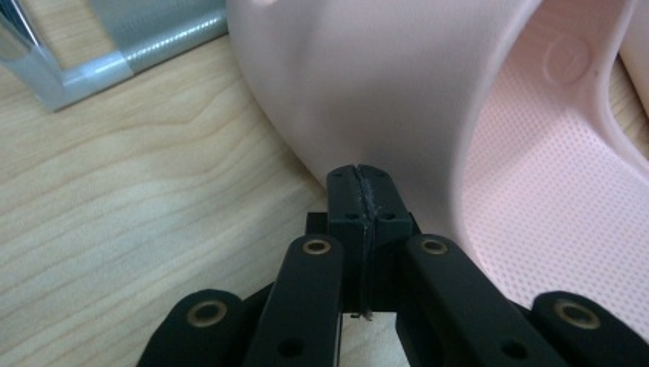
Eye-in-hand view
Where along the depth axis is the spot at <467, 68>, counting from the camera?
around 8.1 cm
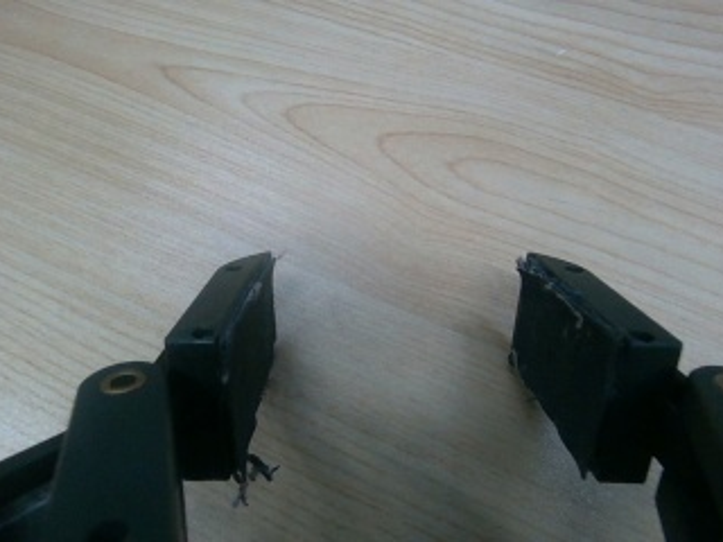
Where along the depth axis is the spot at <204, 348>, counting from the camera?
around 6.6 cm
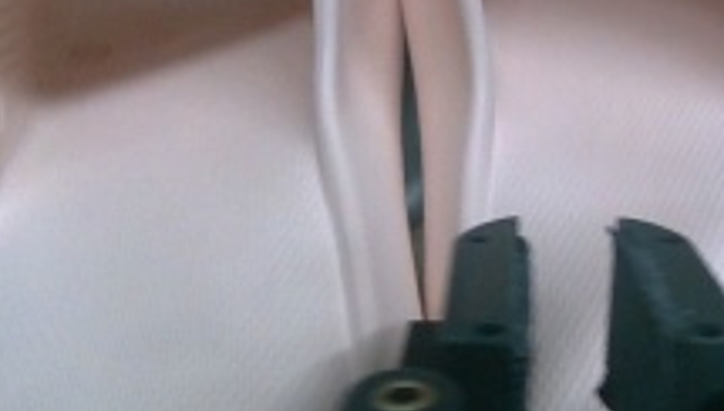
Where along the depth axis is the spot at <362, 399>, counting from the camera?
around 7.2 cm
